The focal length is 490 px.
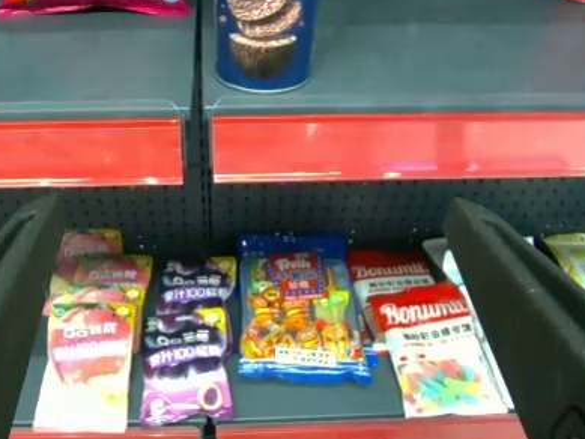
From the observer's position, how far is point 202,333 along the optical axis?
63.3 cm

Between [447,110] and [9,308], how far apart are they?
277 mm

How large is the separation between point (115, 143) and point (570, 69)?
30.8cm

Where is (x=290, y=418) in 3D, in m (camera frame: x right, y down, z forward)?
(-0.001, 0.238, 0.575)

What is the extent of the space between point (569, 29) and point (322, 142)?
0.264 meters

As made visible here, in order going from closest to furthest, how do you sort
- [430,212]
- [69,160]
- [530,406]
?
1. [530,406]
2. [69,160]
3. [430,212]

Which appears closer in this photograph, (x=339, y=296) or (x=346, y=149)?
(x=346, y=149)

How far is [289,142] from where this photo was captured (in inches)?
11.66

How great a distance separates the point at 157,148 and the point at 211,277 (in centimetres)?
43.7

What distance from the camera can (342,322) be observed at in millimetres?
656

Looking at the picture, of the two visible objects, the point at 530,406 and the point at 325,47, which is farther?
the point at 325,47

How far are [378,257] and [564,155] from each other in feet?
1.532

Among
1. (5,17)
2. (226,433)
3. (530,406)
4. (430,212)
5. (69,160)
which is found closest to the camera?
(530,406)

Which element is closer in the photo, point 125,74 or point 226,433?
point 125,74

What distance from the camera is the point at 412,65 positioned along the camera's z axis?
35.3 centimetres

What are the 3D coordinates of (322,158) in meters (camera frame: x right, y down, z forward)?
(0.018, -0.036, 0.302)

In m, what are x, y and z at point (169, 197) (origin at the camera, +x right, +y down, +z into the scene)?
(-0.179, -0.031, 0.696)

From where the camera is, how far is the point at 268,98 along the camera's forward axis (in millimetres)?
301

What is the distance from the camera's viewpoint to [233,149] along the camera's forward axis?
294 millimetres

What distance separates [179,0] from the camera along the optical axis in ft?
1.386

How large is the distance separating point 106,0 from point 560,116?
0.359m

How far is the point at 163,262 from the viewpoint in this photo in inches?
29.10

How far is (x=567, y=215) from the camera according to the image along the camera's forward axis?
849mm
